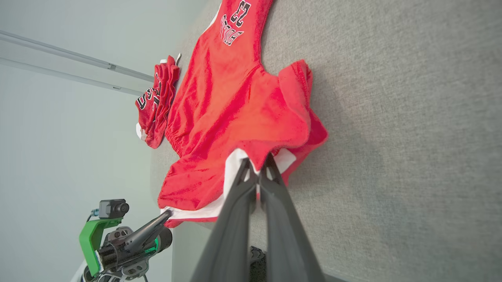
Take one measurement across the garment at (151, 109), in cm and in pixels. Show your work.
Physical size ≈ 23.2 cm
Edge pixels: (144, 140), (164, 60)
Size in the image = sqrt((164 - 144)^2 + (140 - 60)^2) = 82 px
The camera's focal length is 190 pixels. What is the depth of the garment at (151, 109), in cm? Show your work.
Depth = focal length * physical size / size in the image = 190 * 23.2 / 82 = 53.8 cm
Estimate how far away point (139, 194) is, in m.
1.065
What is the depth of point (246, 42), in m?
0.233
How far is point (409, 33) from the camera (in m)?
0.118
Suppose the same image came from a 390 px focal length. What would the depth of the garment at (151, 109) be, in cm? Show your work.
Depth = focal length * physical size / size in the image = 390 * 23.2 / 82 = 110.3 cm
